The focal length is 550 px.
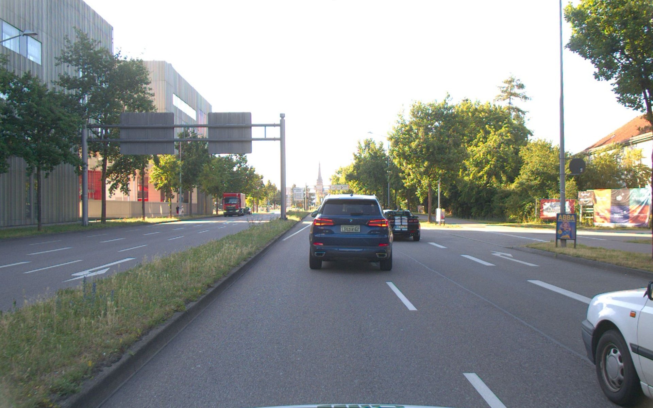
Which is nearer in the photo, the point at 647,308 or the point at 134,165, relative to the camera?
the point at 647,308

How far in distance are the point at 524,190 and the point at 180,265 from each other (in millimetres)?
43024

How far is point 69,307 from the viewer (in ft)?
21.4

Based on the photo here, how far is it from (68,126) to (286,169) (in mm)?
15064

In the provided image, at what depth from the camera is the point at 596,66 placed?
48.5ft

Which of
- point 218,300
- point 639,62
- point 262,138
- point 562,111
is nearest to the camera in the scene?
point 218,300

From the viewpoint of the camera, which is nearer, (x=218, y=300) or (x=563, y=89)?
(x=218, y=300)

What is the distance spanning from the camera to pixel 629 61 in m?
15.3

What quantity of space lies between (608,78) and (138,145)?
111 ft

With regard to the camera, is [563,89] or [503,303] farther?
[563,89]

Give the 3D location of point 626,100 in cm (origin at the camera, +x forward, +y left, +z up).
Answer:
(1479, -793, 256)

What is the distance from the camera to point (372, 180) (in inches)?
2981

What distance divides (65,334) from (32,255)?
1489cm

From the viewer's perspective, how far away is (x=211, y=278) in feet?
30.3

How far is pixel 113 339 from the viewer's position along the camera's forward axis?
5205 mm

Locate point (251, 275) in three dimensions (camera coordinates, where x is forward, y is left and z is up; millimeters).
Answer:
(11729, 1711, -1521)

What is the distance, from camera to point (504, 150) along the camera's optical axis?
52699 mm

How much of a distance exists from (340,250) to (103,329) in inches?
262

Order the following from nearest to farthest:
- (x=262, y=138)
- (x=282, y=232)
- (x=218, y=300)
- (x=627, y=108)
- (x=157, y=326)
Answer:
(x=157, y=326)
(x=218, y=300)
(x=627, y=108)
(x=282, y=232)
(x=262, y=138)

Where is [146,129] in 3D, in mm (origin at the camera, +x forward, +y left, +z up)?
(41166, 13898, 5121)

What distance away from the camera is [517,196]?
4635 cm

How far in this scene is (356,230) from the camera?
466 inches

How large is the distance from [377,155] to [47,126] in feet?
155
